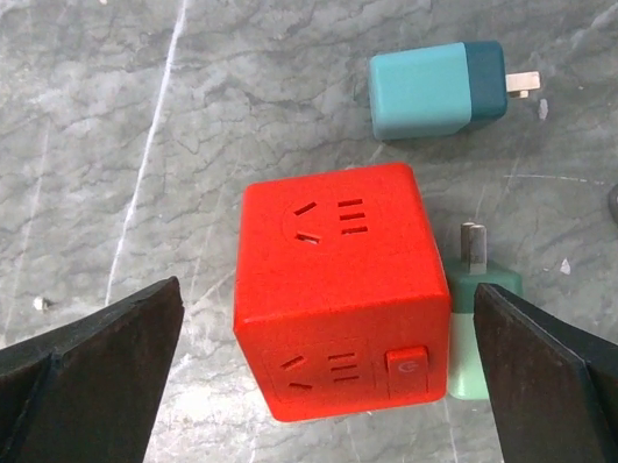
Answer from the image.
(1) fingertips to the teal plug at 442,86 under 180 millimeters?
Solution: yep
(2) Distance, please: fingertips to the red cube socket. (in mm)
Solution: 16
